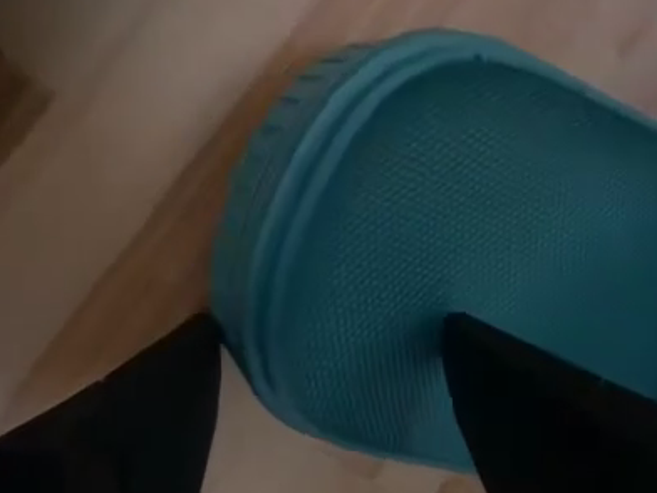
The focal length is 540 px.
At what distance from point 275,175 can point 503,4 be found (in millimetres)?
73

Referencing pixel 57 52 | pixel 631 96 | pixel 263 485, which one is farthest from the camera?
pixel 631 96

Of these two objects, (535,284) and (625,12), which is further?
(625,12)

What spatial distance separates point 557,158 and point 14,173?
0.10 meters

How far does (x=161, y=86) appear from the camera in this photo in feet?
0.30

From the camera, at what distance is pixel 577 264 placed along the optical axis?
0.13m

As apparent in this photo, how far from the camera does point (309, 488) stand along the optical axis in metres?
0.13

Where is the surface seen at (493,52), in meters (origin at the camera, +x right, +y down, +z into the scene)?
(0.028, -0.033, 0.096)

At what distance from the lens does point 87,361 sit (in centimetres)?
9.6

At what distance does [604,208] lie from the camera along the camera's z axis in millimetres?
124

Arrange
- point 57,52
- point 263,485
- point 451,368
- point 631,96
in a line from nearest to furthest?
point 57,52
point 451,368
point 263,485
point 631,96

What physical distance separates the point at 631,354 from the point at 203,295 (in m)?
0.11

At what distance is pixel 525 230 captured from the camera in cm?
11.5

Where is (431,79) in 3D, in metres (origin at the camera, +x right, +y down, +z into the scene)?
(0.017, -0.028, 0.093)

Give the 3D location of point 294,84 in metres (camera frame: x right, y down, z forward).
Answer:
(-0.006, -0.029, 0.097)

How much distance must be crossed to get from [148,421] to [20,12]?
2.47 inches

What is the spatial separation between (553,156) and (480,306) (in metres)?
0.03

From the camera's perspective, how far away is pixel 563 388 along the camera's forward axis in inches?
2.92

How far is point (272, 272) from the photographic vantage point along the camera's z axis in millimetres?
85

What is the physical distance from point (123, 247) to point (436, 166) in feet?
0.19

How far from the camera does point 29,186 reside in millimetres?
84

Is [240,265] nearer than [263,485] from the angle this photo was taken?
Yes

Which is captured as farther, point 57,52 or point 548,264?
point 548,264
